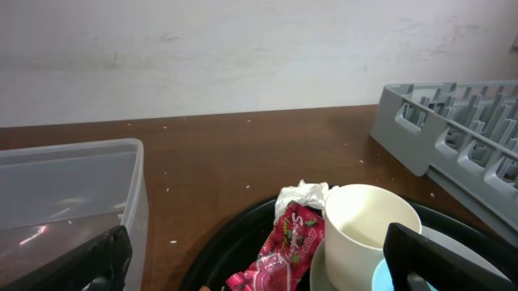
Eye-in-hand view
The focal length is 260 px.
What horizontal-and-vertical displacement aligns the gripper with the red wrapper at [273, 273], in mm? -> right by 14 / down by 153
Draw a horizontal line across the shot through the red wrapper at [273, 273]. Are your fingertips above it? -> yes
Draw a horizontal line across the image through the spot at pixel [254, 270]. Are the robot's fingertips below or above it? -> above
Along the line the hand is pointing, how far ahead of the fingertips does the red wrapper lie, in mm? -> 105
